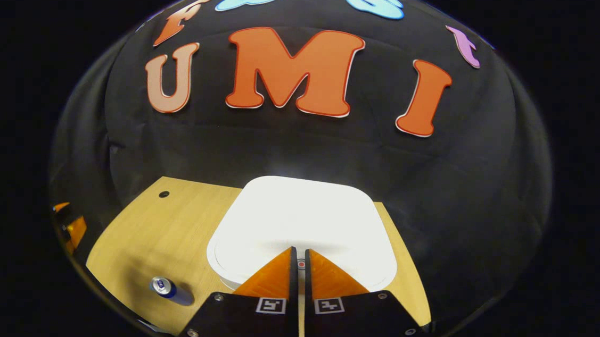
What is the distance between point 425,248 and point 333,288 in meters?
0.835

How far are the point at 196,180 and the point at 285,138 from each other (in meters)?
0.488

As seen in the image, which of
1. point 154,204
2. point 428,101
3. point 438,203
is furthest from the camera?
point 438,203

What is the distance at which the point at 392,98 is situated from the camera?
39.1 centimetres

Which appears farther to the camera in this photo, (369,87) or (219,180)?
(219,180)

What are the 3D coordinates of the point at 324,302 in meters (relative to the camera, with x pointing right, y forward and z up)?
(0.012, 0.056, -0.072)

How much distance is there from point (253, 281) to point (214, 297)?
31mm

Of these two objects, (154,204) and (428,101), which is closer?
(428,101)

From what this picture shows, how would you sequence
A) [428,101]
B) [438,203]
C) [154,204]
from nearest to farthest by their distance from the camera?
[428,101]
[154,204]
[438,203]

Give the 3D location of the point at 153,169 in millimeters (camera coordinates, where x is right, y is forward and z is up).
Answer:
(-737, 616, 12)

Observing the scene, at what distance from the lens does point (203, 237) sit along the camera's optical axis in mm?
420

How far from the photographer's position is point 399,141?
1.558 ft

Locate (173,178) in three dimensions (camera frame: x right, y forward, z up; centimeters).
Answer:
(-63.5, 68.1, -4.2)

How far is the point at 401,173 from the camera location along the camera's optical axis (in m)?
0.557

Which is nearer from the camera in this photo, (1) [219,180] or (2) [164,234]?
(2) [164,234]

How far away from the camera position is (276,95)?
41.6 centimetres

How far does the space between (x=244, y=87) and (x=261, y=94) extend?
5.6 centimetres

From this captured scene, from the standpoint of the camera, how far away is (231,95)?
42.1 centimetres

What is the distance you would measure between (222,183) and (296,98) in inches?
19.43

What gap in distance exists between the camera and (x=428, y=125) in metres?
0.418

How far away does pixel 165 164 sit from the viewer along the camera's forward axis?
626mm

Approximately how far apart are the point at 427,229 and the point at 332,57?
2.875ft

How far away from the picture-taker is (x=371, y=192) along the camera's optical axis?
631 mm
